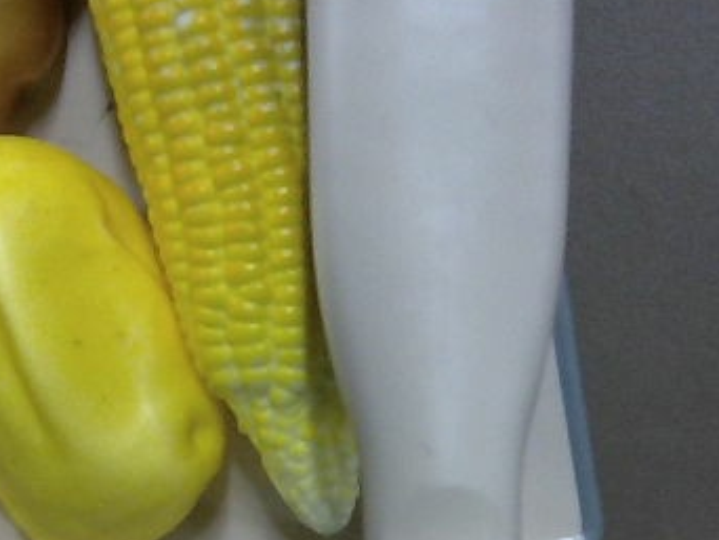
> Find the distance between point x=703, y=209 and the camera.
209 millimetres
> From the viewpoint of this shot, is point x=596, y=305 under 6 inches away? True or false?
false
